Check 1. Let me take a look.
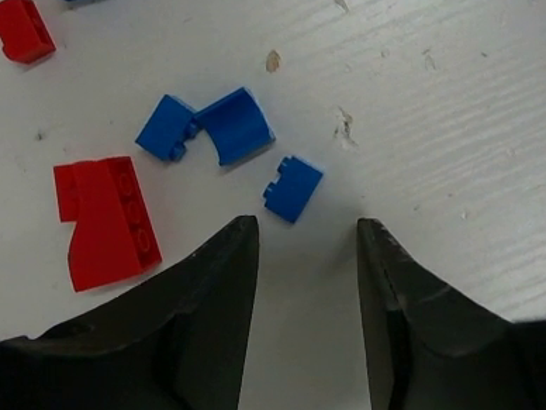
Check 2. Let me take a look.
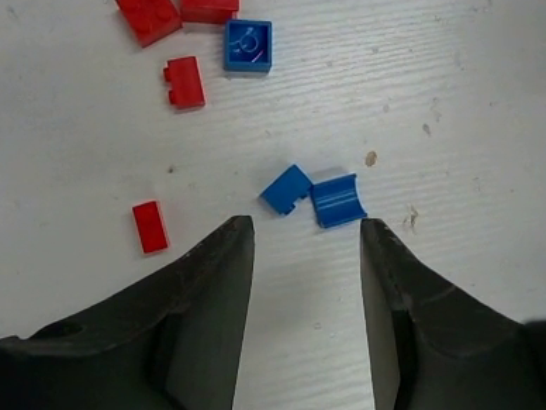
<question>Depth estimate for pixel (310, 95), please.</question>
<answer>19.6 centimetres.</answer>
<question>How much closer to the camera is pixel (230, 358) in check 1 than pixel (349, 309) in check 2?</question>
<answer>8.0 centimetres.</answer>
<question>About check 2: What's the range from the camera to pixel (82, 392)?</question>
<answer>5.3 centimetres.</answer>
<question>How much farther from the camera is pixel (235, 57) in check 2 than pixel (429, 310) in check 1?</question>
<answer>10.5 centimetres.</answer>
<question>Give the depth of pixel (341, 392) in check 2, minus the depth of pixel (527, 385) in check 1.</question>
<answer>16.2 centimetres.</answer>
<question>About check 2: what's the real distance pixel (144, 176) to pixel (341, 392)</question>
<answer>10.1 centimetres.</answer>
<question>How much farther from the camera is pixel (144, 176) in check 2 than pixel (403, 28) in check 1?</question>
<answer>4.7 centimetres.</answer>
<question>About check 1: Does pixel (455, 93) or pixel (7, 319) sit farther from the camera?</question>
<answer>Pixel (7, 319).</answer>
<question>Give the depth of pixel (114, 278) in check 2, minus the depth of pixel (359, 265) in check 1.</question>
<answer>4.2 centimetres.</answer>
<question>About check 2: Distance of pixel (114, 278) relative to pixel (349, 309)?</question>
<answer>8.0 centimetres.</answer>
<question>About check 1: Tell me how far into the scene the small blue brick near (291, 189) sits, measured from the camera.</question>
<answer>14.9 centimetres.</answer>
